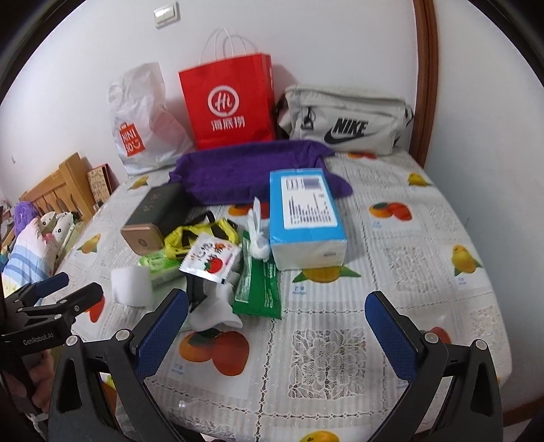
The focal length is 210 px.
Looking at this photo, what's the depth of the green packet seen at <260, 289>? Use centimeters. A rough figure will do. Approx. 23 cm
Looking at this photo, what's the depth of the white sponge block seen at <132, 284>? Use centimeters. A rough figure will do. Approx. 21 cm
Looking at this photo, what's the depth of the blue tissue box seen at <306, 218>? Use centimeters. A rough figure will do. Approx. 25 cm
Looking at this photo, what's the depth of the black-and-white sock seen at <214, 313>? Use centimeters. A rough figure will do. Approx. 20 cm
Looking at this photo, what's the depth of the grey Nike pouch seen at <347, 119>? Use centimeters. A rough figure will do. Approx. 45 cm
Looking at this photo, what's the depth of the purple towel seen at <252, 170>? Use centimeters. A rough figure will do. Approx. 46 cm
